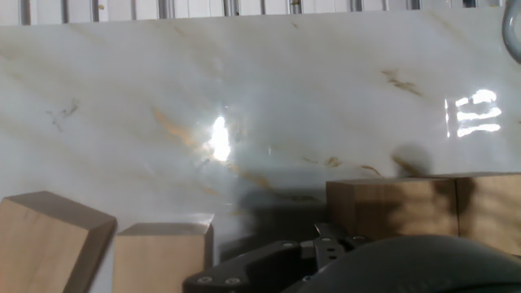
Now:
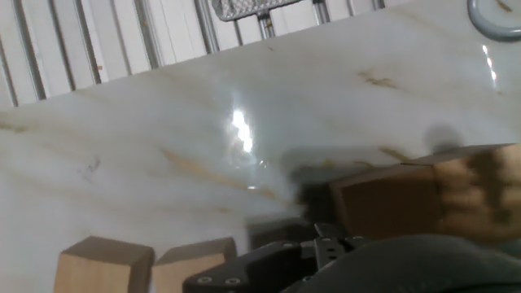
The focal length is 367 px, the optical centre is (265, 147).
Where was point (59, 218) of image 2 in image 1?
[14, 163]
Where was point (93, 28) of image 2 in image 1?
out of view
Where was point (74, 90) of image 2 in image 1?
[66, 23]
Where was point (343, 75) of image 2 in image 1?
[365, 70]
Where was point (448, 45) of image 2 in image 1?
[478, 62]
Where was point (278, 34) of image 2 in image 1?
[305, 12]
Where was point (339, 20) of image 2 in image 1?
[372, 12]
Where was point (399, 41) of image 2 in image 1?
[429, 46]
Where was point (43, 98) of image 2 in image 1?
[27, 24]
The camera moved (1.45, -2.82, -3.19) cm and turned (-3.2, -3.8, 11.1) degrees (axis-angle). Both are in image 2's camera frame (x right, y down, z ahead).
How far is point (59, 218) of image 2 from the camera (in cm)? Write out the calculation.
Match in image 1: (14, 163)
Lens distortion: small
With the camera's turn undone = (14, 163) rotated by (3.2, 3.8, -11.1) degrees = (54, 186)
Shift in y = 186 - 218 = -32 px
Pixels from centre = 186 - 147 = 39 px
Depth = (focal length * move down - pixels from centre * move ahead) / shift = (367 * (-2.82) - 39 * (-3.19)) / (-32) = (-1034.94 - (-124.41)) / (-32) = -910.53 / (-32) = 28.5 cm
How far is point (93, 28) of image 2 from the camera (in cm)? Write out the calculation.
Match in image 1: out of view, so can't triangulate
Depth ≈ 29.1 cm
